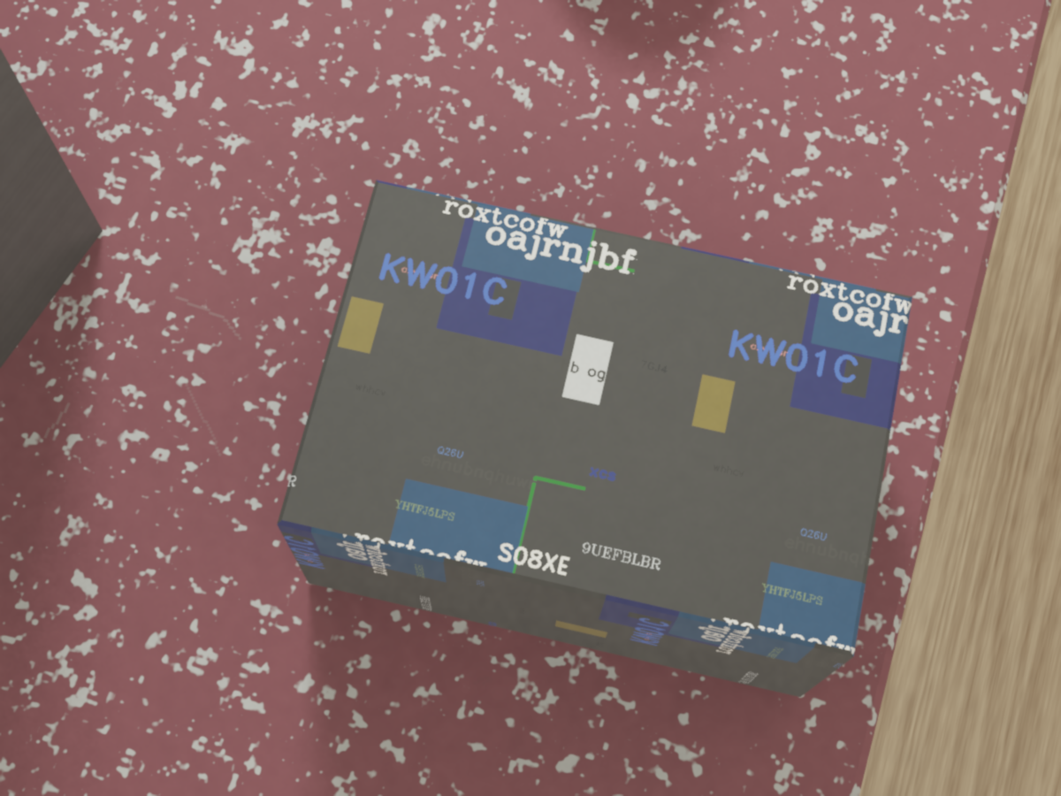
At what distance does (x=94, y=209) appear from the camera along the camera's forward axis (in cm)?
35.5

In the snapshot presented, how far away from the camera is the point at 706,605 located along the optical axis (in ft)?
0.91

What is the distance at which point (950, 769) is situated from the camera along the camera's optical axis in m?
1.09

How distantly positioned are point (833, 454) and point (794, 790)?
0.248ft

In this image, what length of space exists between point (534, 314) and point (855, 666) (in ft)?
0.33

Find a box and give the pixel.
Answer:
[599,440]

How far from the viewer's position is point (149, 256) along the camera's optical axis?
13.84 inches

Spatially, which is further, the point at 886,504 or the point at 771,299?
the point at 886,504

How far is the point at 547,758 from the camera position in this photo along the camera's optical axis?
0.32 metres

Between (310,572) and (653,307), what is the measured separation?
0.286 ft

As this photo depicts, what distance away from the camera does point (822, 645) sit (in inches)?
10.84

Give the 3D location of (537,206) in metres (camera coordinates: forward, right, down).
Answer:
(0.358, 0.001, -0.043)

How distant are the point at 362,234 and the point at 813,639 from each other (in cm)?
11.1

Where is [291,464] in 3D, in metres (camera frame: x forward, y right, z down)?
(0.337, -0.051, 0.014)

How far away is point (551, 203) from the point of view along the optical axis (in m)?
0.36

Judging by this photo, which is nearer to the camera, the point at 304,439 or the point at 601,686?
the point at 304,439

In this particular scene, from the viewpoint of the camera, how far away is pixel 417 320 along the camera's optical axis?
292mm

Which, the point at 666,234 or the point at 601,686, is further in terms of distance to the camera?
the point at 666,234
